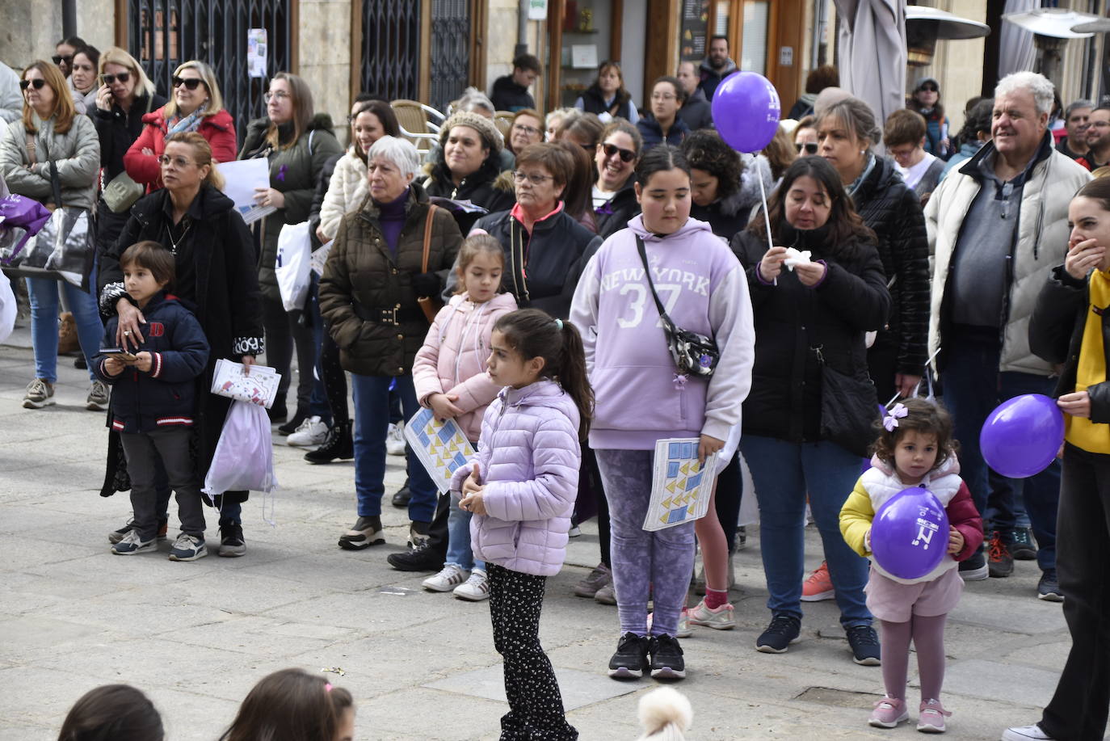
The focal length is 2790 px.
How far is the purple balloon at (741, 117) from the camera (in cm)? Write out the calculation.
Edges: (745, 71), (745, 153)
True size ≈ 34.4 cm
Size in the image = 153 − 71 = 82 px
Distance = focal length × true size / size in the image = 2790 × 34.4 / 82 = 1170.4 cm
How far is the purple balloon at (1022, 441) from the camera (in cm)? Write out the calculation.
Edges: (980, 435), (1064, 435)
True size ≈ 26.4 cm
Size in the image = 1064 − 980 = 84 px
Distance = focal length × true size / size in the image = 2790 × 26.4 / 84 = 876.9 cm
